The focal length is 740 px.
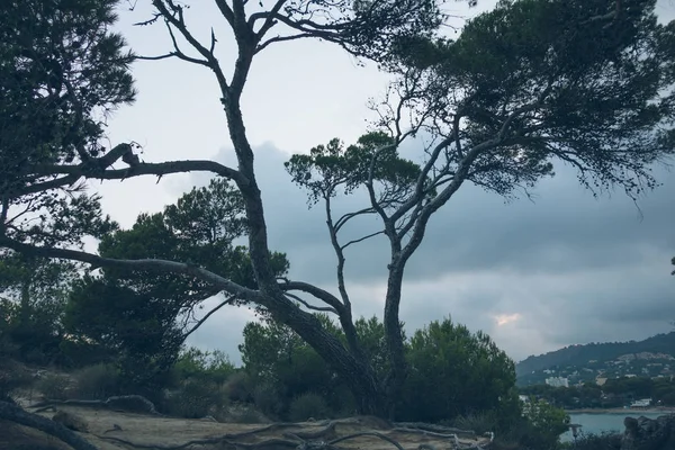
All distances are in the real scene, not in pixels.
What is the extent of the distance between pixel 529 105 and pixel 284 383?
10.3 m

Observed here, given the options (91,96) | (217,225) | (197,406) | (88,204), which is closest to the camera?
(91,96)

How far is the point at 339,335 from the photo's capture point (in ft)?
75.8

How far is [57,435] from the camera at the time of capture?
354 inches

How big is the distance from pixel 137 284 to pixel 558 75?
11.3 m

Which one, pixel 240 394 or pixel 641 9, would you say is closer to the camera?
pixel 641 9

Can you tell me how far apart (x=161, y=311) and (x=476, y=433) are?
755 centimetres

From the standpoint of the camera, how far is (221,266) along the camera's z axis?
1978 centimetres

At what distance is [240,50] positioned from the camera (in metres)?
14.0

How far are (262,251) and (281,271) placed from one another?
7639 mm

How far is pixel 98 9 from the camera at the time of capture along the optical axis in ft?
37.9

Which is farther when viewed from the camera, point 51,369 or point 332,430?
point 51,369

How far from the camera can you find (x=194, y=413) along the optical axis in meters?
17.2

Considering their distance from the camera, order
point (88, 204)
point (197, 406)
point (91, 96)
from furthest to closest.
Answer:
point (197, 406) → point (88, 204) → point (91, 96)

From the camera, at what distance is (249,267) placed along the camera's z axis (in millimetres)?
19531

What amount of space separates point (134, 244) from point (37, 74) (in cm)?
995

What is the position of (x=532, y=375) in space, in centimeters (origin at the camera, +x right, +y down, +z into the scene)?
(869, 668, 3272)

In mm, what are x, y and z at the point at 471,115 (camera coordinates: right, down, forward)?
(3220, -2628, 17609)

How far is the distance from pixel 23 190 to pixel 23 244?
5.00ft

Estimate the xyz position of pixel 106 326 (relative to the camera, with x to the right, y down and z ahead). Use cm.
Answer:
(-577, 254, 1836)

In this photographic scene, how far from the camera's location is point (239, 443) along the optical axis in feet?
38.0

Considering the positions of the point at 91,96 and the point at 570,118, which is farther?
the point at 570,118

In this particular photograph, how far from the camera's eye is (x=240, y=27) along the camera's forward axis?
14.0 meters
